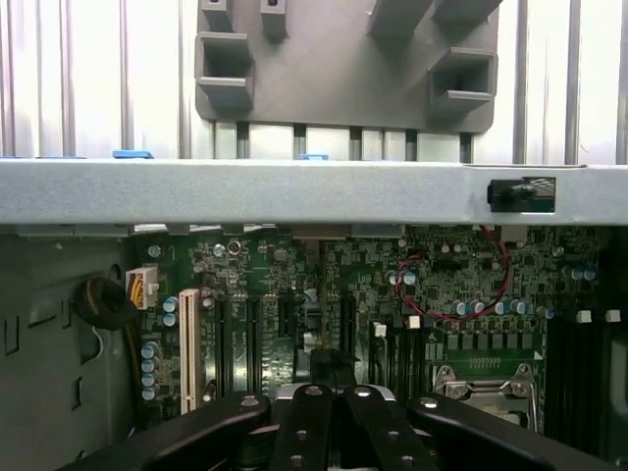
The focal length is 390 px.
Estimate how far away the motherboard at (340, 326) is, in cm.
26.2
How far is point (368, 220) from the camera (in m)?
0.104
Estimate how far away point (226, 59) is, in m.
0.240
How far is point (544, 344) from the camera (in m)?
0.264
